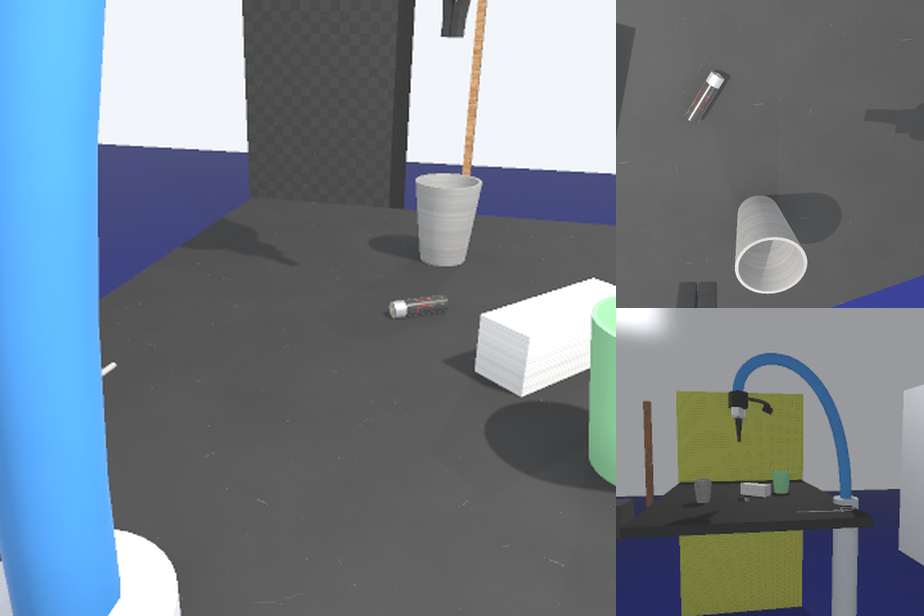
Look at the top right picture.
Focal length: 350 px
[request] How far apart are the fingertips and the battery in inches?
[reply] About 8.3 in.
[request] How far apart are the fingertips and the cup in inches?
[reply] About 9.5 in.
